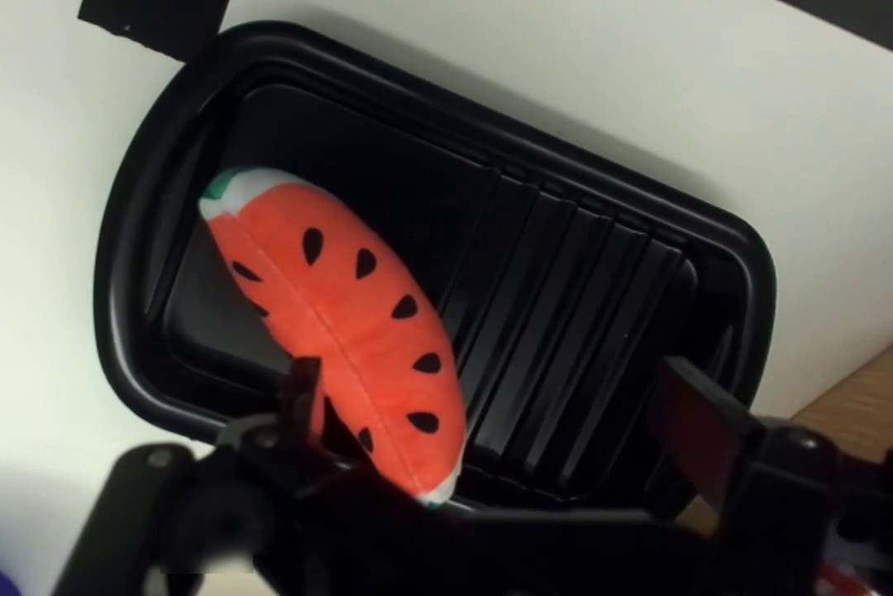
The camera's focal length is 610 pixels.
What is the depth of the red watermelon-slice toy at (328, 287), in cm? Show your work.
Physical size: about 12.5 cm
Edge pixels: (234, 170), (462, 455)
Size in the image = sqrt((462 - 234)^2 + (455 - 170)^2) = 365 px
Depth = focal length * physical size / size in the image = 610 * 12.5 / 365 = 20.9 cm
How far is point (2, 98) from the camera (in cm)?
23.2
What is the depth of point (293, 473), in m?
0.104
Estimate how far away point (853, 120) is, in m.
0.255
